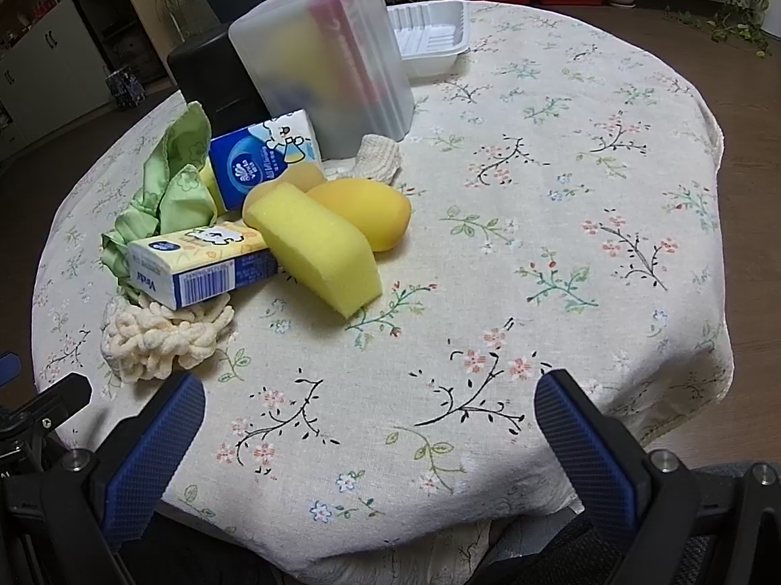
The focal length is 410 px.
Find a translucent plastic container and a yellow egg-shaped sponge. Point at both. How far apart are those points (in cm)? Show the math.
Translucent plastic container: pixel (319, 49), depth ≈ 24.2 cm
Yellow egg-shaped sponge: pixel (375, 207), depth ≈ 20.8 cm
Difference in the image plane ≈ 11.5 cm
Depth difference = 24.2 - 20.8 = 3.4 cm
Distance = √(difference in the image plane² + depth difference²) = √(11.5² + 3.4²) = 12.0 cm
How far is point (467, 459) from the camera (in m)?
0.141
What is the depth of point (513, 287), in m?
0.188
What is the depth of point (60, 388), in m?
0.153
